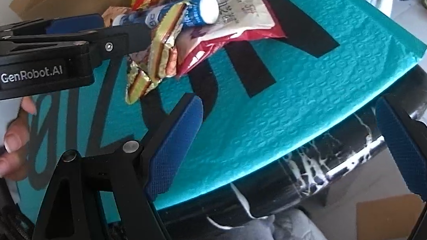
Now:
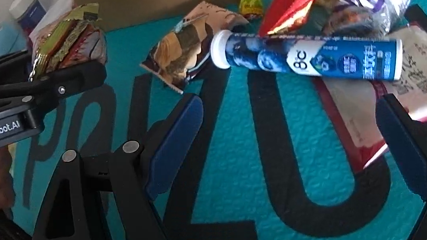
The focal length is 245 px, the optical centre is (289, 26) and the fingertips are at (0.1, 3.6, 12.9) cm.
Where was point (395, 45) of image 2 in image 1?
out of view
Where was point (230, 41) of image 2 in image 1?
[120, 21]
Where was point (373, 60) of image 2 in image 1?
[188, 9]
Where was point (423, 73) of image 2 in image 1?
[233, 14]
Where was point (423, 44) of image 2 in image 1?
out of view
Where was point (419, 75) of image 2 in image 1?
[230, 16]
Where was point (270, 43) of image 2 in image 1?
[139, 14]
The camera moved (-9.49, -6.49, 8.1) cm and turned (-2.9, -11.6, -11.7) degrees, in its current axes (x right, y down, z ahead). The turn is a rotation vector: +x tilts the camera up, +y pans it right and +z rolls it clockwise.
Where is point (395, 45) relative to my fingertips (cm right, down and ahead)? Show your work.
Match in image 1: out of view, so can't triangulate
Depth ~ 14.7 cm
Right of the camera ~ 6.9 cm
Down from the camera ~ 1.2 cm
Offset = (right, down, depth) - fingertips = (6.9, 1.2, 14.7) - (0.1, 3.6, 12.9) = (6.8, -2.4, 1.8) cm
Is that point where the fingertips would close? no
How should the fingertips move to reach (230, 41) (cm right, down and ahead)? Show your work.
Match in image 1: (120, 21)
Lens distortion: too large to triangulate
Depth ~ 19.1 cm
Right of the camera = (x - centre x) * depth / focal length = (230 - 289) * 19.1 / 245 = -4.6 cm
Down from the camera = (y - centre y) * depth / focal length = (41 - 26) * 19.1 / 245 = 1.2 cm
Offset = (right, down, depth) - fingertips = (-4.6, 1.2, 19.1) - (0.1, 3.6, 12.9) = (-4.7, -2.4, 6.2) cm
Is that point where the fingertips would close? no
